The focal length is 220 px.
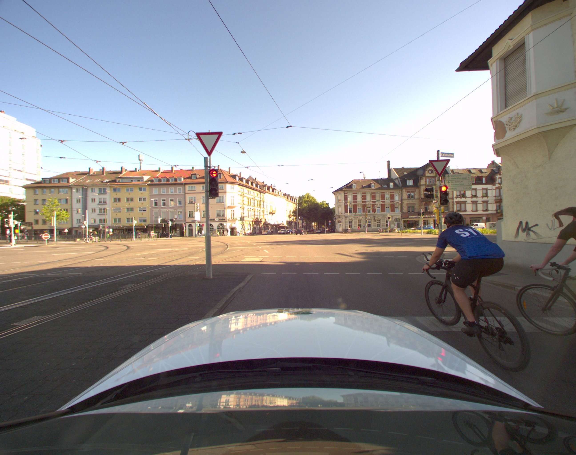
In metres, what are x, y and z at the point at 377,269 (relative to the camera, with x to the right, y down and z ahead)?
(2.98, 1.49, 7.46)

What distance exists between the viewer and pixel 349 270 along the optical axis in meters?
7.37

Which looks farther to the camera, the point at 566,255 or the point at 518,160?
the point at 518,160

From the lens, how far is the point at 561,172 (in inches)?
231

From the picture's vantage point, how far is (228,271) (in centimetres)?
720

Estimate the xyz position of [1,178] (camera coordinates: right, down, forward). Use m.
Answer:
(-97.43, -15.80, 72.15)

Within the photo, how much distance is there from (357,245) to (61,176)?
3434 inches

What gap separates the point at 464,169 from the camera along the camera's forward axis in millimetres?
59710

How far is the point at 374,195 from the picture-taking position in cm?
5744

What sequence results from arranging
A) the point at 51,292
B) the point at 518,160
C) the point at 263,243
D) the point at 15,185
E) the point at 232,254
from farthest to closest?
the point at 15,185
the point at 263,243
the point at 232,254
the point at 518,160
the point at 51,292

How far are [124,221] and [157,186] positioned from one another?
13053 millimetres

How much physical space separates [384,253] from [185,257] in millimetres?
10571

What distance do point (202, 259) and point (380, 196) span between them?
55.8 m

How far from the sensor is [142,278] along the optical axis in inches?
254

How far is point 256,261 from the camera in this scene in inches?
367

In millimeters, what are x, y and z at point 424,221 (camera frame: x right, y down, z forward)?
(34728, -1173, 56527)

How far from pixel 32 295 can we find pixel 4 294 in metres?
0.73

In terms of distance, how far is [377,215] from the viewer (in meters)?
57.3

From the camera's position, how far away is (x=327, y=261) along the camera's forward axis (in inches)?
361

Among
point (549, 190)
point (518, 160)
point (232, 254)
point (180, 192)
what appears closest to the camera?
point (549, 190)

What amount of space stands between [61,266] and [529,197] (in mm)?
17552

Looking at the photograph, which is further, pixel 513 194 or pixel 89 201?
pixel 89 201

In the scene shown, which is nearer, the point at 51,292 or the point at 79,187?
the point at 51,292
